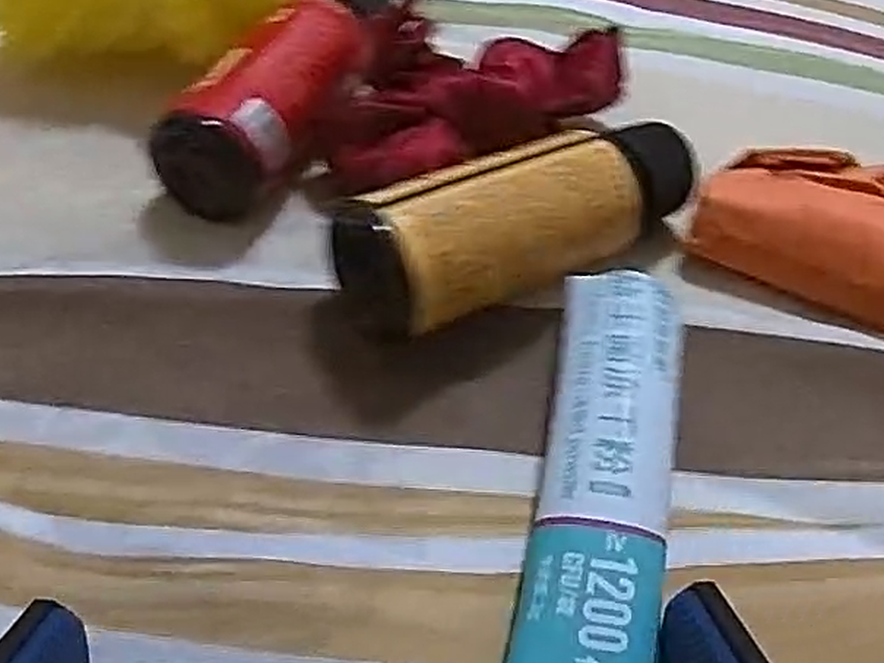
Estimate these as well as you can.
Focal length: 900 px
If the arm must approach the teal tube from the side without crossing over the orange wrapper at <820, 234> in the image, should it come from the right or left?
left

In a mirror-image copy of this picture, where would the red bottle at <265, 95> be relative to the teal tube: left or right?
right

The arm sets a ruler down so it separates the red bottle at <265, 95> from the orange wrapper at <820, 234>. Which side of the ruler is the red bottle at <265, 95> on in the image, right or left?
left

